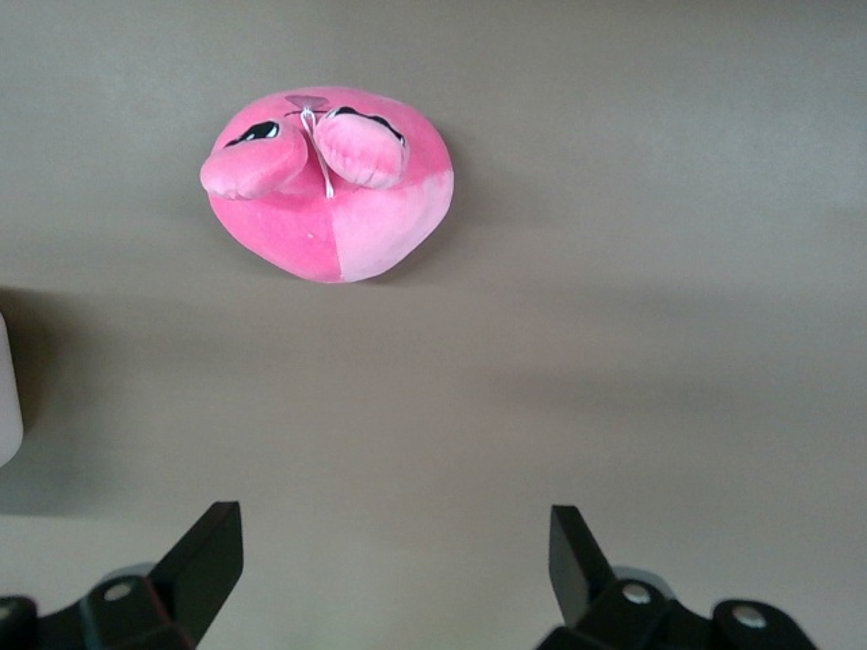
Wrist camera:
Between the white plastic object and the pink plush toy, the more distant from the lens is the white plastic object.
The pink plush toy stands 20.9 cm high.
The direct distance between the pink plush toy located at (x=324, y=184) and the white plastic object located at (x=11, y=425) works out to 43.8 cm.
